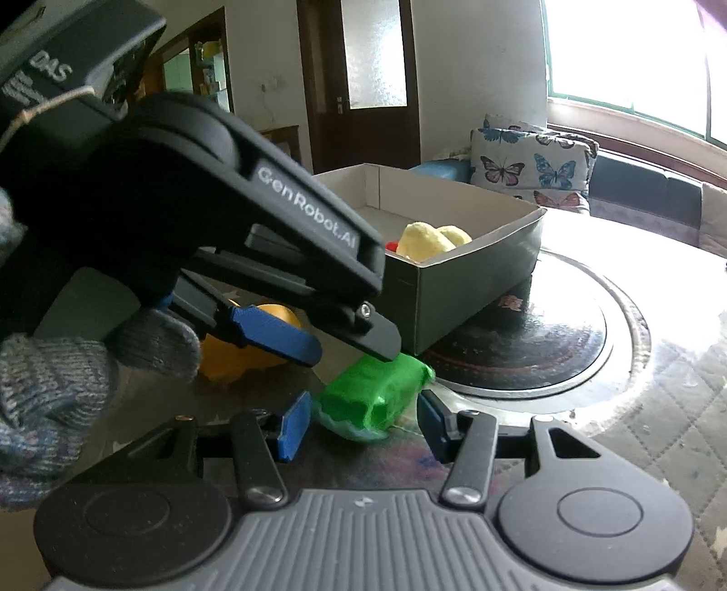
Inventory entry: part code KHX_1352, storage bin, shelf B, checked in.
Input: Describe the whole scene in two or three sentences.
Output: A gripper at the bottom of the view faces a shiny green item on a table, while another black device held by a gloved hand reaches in from the left. Behind the green item is an open box with some yellow objects inside. The background shows a room with a brown door, a bright window and a blue seat with cushions.
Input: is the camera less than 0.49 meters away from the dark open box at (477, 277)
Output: Yes
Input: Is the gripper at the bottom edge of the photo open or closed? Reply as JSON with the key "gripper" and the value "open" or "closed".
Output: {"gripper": "open"}
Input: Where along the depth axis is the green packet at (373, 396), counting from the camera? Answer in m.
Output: Approx. 0.159 meters
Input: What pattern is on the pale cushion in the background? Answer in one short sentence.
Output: The cushion has a butterfly pattern.
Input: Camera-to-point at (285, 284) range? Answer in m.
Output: Approx. 0.114 meters
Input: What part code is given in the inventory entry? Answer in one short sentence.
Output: The part code is KHX_1352.
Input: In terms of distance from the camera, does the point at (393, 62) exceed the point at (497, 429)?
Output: Yes
